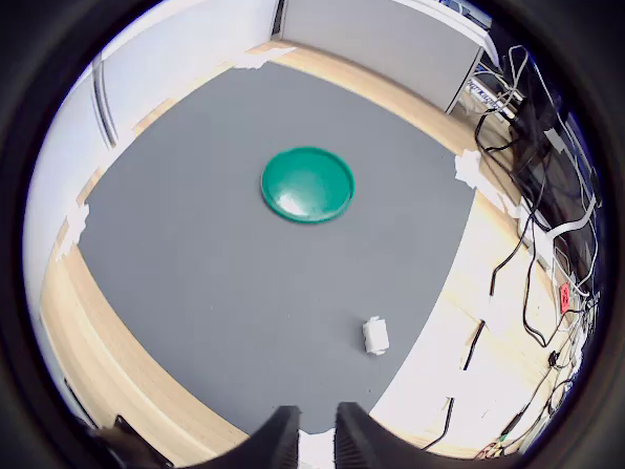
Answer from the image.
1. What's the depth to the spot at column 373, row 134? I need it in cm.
32.0
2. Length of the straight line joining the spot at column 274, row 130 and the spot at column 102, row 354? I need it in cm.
31.1
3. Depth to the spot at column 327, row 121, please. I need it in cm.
31.9
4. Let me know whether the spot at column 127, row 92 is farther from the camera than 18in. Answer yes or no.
no
